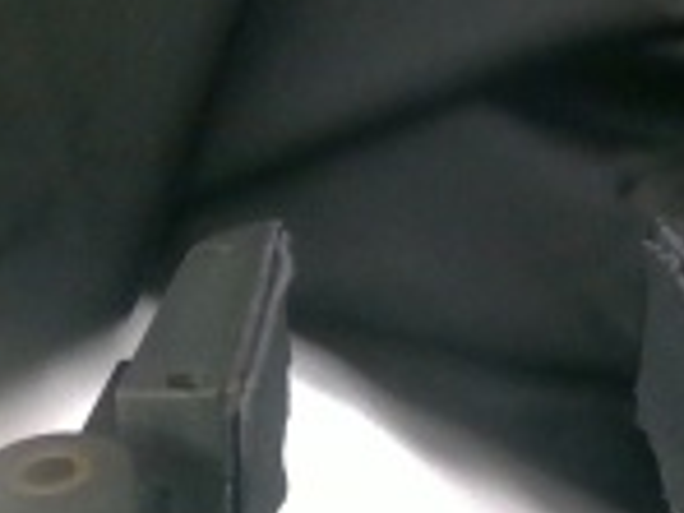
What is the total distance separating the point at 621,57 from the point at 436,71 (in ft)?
0.10

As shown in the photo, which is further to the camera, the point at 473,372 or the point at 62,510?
the point at 473,372

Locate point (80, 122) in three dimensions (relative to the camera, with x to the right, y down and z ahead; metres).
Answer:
(-0.038, -0.019, 0.147)

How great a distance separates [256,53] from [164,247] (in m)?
0.03

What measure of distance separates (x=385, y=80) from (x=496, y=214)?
0.100ft

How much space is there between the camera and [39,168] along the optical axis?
5.69 inches

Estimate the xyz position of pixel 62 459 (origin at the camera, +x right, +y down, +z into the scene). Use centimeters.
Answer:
(-1.9, 1.4, 6.8)

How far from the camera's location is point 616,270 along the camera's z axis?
122 millimetres

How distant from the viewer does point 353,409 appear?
115 millimetres

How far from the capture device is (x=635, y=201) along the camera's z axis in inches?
5.38

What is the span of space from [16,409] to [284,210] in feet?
0.15

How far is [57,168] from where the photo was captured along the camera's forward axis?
14.6 cm

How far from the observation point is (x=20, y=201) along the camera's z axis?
0.471 feet

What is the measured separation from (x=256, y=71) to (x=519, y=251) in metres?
0.06

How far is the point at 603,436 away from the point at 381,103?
2.53 inches

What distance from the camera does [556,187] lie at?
138mm

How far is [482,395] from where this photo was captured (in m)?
0.11

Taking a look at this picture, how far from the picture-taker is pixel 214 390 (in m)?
0.07

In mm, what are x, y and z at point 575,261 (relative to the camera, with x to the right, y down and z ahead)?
(29, 1, 124)
